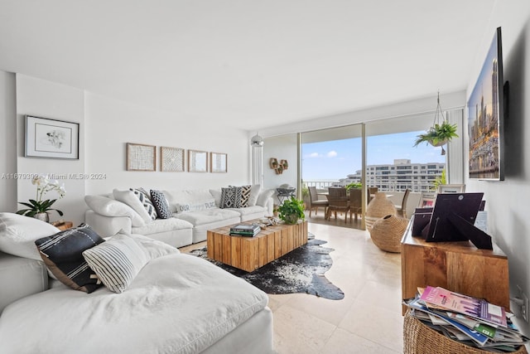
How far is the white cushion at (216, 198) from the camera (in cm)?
497.7
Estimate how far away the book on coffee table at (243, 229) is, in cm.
257.6
